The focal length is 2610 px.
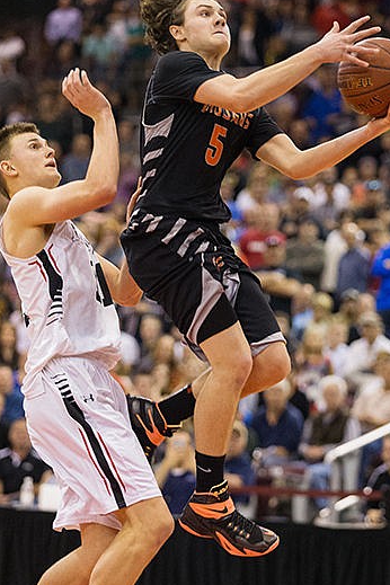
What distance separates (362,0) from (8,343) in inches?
387

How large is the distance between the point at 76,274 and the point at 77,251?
0.15m

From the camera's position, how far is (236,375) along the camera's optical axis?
949 cm

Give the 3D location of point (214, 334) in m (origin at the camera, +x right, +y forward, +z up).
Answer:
(0.07, 9.49, -0.15)

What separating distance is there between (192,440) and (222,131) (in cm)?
983

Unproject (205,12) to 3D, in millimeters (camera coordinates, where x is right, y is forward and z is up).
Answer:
(40, 9782, 1050)

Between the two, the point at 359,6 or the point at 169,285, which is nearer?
the point at 169,285

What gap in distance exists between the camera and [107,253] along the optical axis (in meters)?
24.3

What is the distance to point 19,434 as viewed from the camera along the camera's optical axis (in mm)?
19737

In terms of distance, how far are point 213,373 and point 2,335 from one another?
13559 millimetres

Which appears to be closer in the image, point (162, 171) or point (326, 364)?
point (162, 171)

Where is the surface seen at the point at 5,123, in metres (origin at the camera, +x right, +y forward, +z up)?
(-2.34, 32.07, 2.08)

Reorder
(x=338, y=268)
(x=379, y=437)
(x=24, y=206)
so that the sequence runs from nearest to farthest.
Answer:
(x=24, y=206), (x=379, y=437), (x=338, y=268)

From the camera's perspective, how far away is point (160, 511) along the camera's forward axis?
907cm

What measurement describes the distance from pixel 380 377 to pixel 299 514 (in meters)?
1.48

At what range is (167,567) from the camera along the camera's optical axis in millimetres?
17718

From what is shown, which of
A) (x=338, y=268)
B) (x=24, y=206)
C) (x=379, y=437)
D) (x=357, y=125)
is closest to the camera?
(x=24, y=206)

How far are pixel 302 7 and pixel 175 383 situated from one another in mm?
12637

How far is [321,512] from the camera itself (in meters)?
19.0

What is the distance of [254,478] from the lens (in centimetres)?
1857

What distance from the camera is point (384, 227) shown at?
23859mm

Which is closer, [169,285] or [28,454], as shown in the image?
[169,285]

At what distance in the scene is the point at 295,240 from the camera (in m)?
24.2
